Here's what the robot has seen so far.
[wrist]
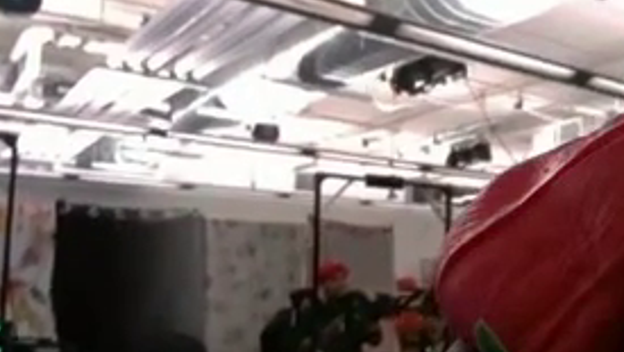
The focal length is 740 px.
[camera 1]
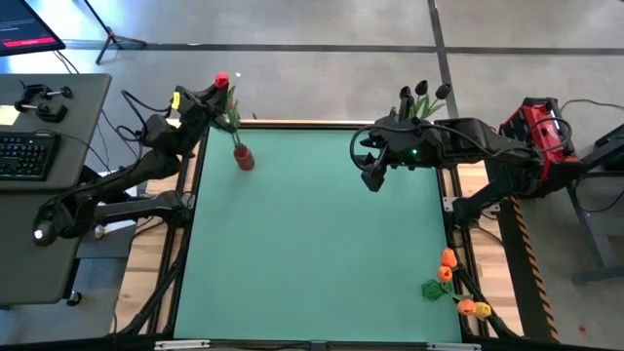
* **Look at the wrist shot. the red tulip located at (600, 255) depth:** 0.08 meters
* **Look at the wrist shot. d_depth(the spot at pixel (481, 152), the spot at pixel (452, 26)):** 1.76 meters
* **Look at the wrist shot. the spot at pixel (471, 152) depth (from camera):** 5.80 meters
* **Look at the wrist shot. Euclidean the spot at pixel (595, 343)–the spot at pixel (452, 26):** 4.09 meters
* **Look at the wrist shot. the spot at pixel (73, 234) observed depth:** 5.33 meters
